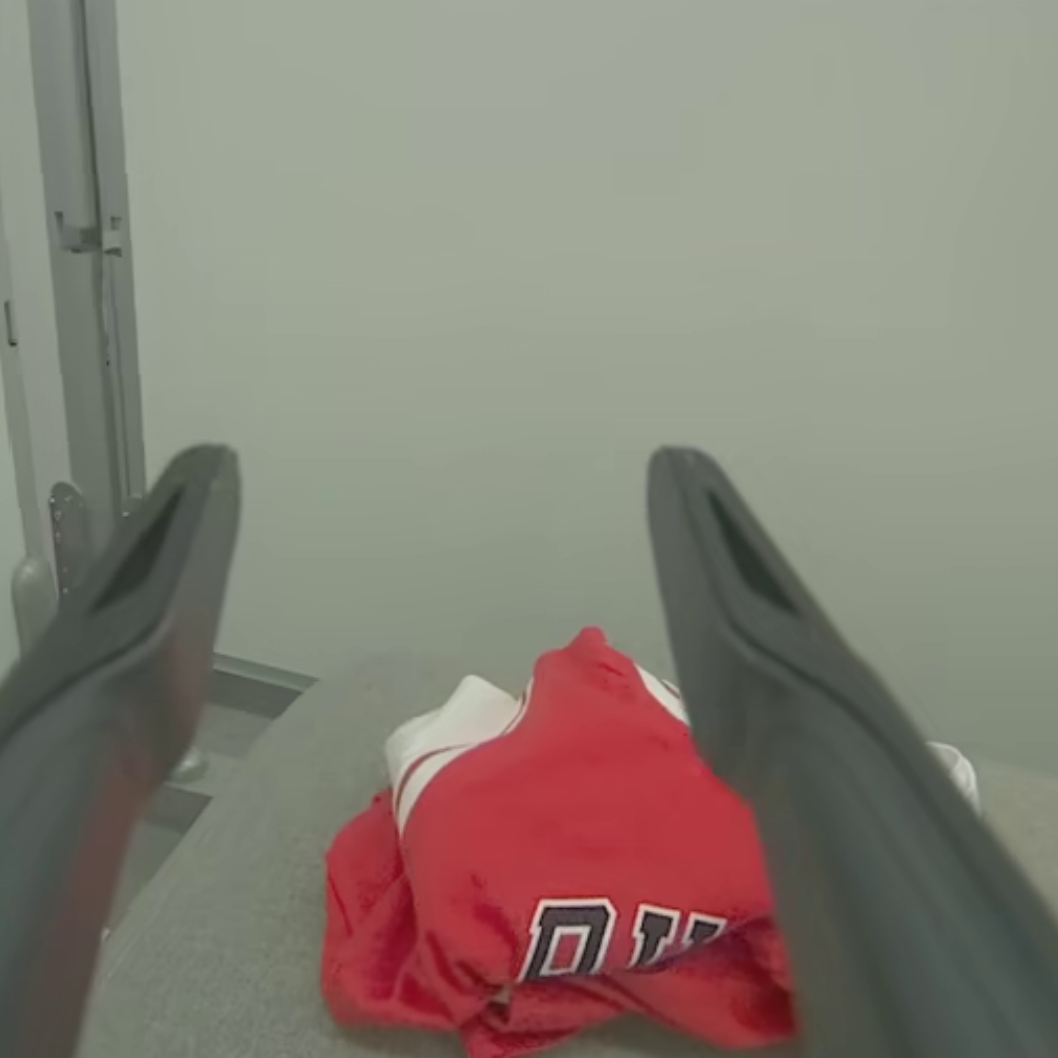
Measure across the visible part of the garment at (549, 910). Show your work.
True size ≈ 12.8 cm
Edge pixels: (528, 684), (562, 1040)
Size in pixels = √((562 - 528)² + (1040 - 684)²) = 358 px
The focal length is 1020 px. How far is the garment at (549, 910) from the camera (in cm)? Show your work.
Distance = focal length × true size / size in pixels = 1020 × 12.8 / 358 = 36.5 cm
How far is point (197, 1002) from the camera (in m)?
0.371
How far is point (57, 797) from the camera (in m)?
0.068
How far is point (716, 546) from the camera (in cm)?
8.9
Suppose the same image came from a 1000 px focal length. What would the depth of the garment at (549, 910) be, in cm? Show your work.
Distance = focal length × true size / size in pixels = 1000 × 12.8 / 358 = 35.8 cm
